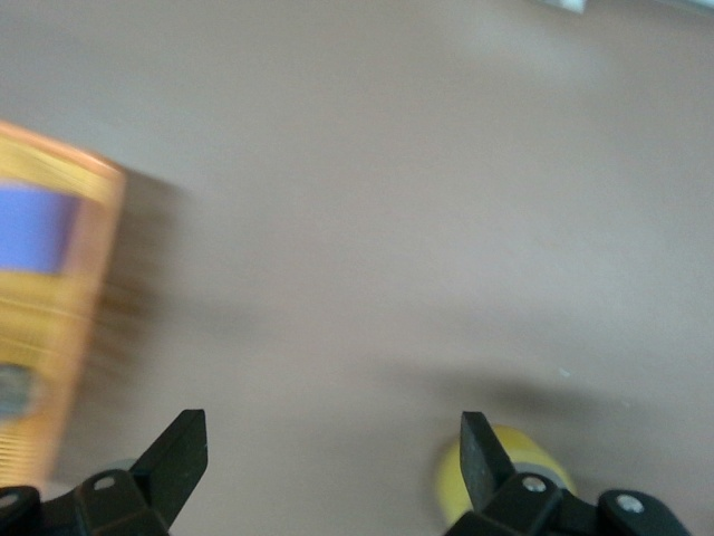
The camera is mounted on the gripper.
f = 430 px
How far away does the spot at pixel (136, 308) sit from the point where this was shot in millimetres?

The spot at pixel (136, 308) sits about 377 millimetres away.

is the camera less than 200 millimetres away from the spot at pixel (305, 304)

No

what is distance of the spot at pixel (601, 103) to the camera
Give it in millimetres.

399 millimetres from the camera.

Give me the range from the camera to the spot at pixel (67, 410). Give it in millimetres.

Close to 375 millimetres.

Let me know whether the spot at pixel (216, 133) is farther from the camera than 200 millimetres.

Yes

